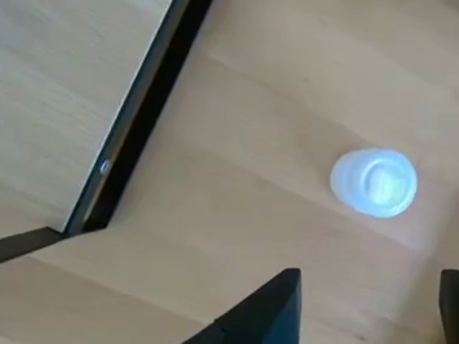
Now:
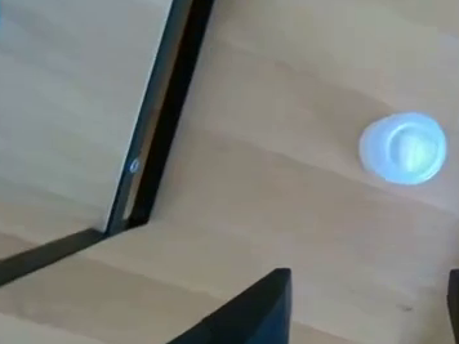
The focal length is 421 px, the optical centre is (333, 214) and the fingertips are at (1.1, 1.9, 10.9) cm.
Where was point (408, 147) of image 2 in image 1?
[381, 181]
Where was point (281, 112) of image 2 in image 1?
[258, 131]
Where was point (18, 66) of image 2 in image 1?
out of view
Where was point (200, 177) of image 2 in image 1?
[168, 185]
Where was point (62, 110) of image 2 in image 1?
[35, 101]
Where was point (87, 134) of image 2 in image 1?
[58, 129]
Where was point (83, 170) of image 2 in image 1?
[48, 166]
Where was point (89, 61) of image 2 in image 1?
[72, 56]
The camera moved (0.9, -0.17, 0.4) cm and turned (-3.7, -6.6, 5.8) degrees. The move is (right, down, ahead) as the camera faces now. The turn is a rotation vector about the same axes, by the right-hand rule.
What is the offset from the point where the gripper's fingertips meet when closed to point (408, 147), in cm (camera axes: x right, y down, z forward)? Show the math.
In image 1: (381, 181)
Lens distortion: small
Without the rotation = (381, 181) rotated by (3.7, 6.6, -5.8) degrees = (426, 145)
Shift in x = 426 − 408 = 18 px
Pixels from centre = 426 − 333 = 93 px
Depth = (focal length × move right − pixels from centre × move ahead) / shift = (421 × 0.9 − 93 × 0.4) / 18 = (378.9 − 37.2) / 18 = 341.7 / 18 = 19.0 cm
Right of the camera = (x − centre x) × depth / focal length = (408 − 333) × 19.0 / 421 = 3.4 cm
Down from the camera = (y − centre y) × depth / focal length = (147 − 214) × 19.0 / 421 = -3.0 cm
From the fingertips = (right, down, depth) − fingertips = (3.4, -3.0, 19.0) − (1.1, 1.9, 10.9) = (2.3, -4.9, 8.1) cm
If I closed now, would that point be between the fingertips? no
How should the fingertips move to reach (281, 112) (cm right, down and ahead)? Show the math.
In image 1: (258, 131)
Lens distortion: small
Without the rotation = (258, 131) rotated by (3.7, 6.6, -5.8) degrees = (297, 109)
Shift in x = 297 − 281 = 16 px
Pixels from centre = 297 − 333 = -36 px
Depth = (focal length × move right − pixels from centre × move ahead) / shift = (421 × 0.9 − (-36) × 0.4) / 16 = (378.9 − (-14.4)) / 16 = 393.3 / 16 = 24.6 cm
Right of the camera = (x − centre x) × depth / focal length = (281 − 333) × 24.6 / 421 = -3.0 cm
Down from the camera = (y − centre y) × depth / focal length = (112 − 214) × 24.6 / 421 = -6.0 cm
From the fingertips = (right, down, depth) − fingertips = (-3.0, -6.0, 24.6) − (1.1, 1.9, 10.9) = (-4.1, -7.9, 13.7) cm
If I closed now, would that point be between the fingertips? no
